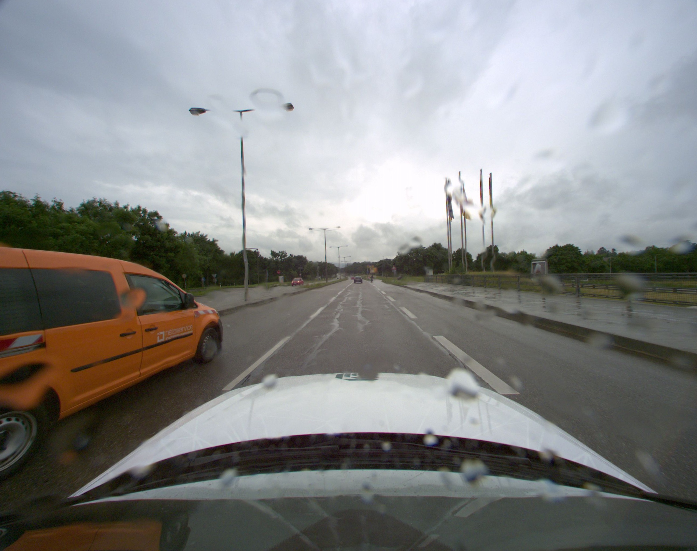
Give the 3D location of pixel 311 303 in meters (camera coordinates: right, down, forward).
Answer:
(-2.24, 1.58, 14.00)

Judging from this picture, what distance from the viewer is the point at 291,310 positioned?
11.3 meters

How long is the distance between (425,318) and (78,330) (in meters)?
8.24

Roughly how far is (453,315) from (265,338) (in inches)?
258

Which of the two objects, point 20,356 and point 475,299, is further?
point 475,299

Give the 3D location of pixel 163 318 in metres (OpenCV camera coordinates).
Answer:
(-2.62, 0.61, 3.59)

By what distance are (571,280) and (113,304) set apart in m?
15.7

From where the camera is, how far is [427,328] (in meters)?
7.28

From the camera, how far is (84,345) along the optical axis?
253cm

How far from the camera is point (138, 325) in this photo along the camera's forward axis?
128 inches

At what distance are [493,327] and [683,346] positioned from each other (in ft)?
11.0

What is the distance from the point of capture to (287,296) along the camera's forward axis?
19041 mm

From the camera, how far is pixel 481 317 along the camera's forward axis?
29.6 ft

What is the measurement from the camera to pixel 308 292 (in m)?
23.1

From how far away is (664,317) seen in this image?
663cm

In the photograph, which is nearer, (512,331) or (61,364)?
(61,364)

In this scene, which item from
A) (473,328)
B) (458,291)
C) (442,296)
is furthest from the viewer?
(458,291)

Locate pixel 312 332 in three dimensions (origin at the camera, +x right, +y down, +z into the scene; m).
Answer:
(-1.11, 1.56, 7.11)

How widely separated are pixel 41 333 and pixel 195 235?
74075 millimetres

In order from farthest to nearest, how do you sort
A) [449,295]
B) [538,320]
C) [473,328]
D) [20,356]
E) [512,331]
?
[449,295]
[538,320]
[473,328]
[512,331]
[20,356]

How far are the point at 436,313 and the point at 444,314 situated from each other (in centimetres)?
42

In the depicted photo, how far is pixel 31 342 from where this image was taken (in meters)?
2.14

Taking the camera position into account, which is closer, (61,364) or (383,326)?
(61,364)
